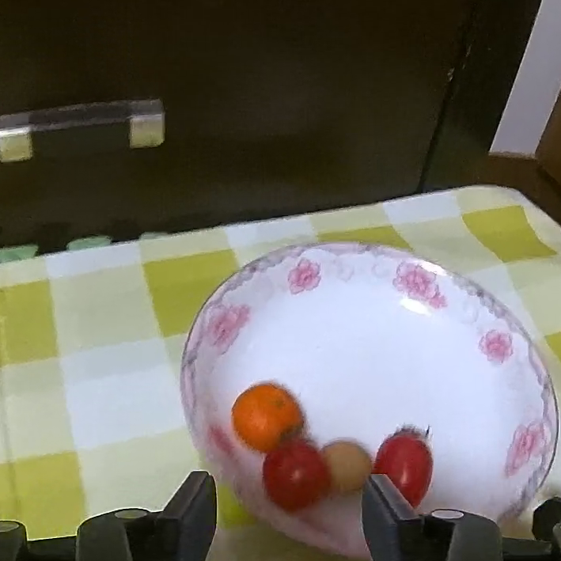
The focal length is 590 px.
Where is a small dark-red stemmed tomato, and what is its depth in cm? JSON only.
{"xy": [402, 457], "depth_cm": 24.9}
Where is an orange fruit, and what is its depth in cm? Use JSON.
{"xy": [265, 411], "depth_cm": 25.2}
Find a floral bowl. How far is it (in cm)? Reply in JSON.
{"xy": [380, 339], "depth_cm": 31.9}
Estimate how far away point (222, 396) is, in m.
0.27
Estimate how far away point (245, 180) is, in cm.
35.2
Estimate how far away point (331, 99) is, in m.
0.33
